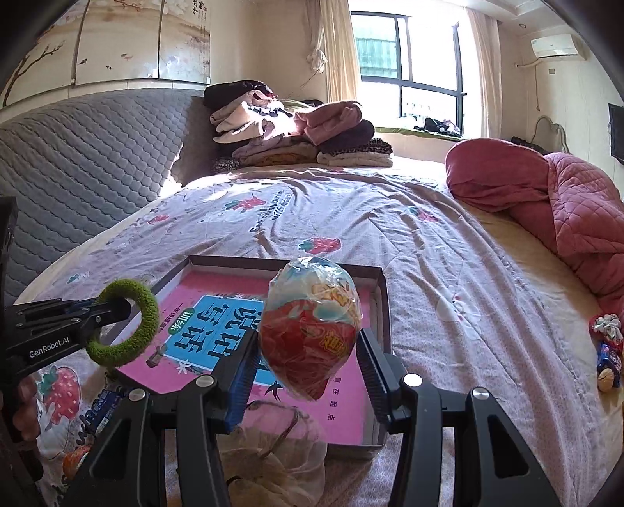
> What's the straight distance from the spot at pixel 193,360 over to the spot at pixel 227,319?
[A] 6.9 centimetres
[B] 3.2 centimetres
[A]
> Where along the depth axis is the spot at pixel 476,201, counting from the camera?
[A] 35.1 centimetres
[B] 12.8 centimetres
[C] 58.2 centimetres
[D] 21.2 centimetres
[C]
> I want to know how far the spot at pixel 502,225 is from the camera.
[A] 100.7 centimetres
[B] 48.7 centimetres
[B]
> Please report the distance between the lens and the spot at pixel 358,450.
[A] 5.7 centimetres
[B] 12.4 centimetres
[B]
